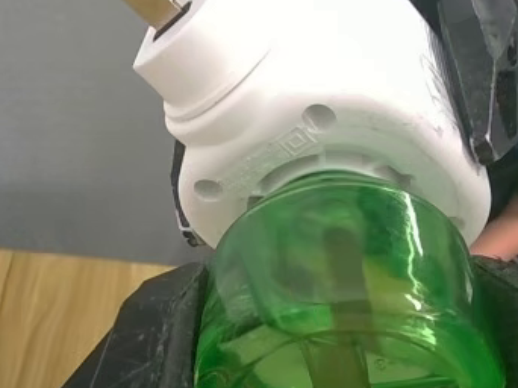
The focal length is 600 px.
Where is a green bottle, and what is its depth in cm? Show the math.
Position in the image: (347, 369)
Edges: (202, 328), (482, 328)
Span in pixels = 482 − 202 = 280 px
Actual span ≈ 3.7 cm
Distance from the camera = focal length × actual span / span in pixels = 600 × 3.7 / 280 = 7.9 cm
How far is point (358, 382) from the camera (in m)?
0.080
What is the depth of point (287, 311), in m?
0.074
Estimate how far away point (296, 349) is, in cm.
7.6
